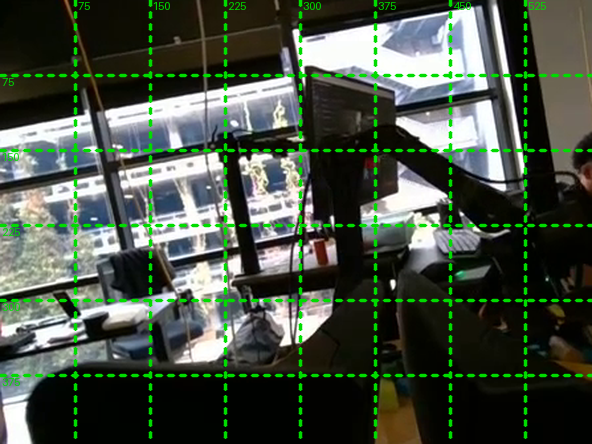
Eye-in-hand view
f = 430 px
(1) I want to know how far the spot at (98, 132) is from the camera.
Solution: About 3.26 m
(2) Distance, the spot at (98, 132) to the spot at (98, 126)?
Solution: About 0.05 m
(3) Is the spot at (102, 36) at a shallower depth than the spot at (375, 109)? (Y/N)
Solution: N
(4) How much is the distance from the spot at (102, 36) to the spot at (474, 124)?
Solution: About 2.81 m
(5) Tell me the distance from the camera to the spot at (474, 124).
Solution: About 3.33 m
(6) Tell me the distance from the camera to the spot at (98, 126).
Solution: About 3.25 m
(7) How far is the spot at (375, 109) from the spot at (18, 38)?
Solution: About 2.83 m
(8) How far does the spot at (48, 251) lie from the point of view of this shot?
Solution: About 3.37 m
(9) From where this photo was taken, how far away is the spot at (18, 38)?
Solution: About 3.00 m
